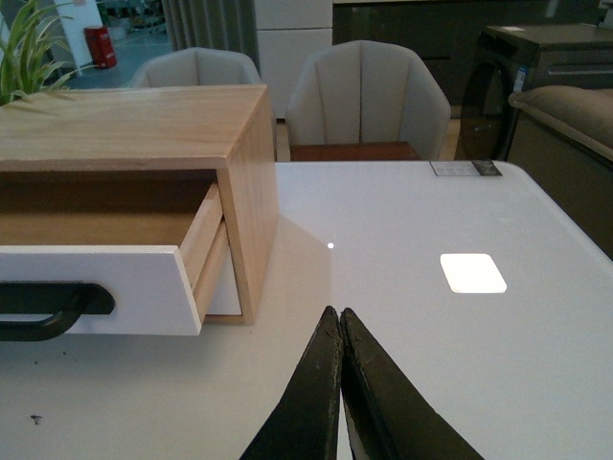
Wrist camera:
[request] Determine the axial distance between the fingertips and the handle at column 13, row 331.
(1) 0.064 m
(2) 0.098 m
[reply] 2
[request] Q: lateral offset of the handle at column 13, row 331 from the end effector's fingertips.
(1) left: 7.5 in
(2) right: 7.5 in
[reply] 1
